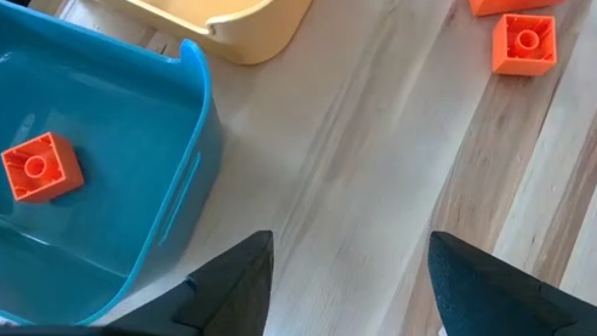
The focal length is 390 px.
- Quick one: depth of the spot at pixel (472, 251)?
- 8.9 centimeters.
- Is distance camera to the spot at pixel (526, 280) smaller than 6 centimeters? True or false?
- False.
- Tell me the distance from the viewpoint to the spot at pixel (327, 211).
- 24.9 centimeters.
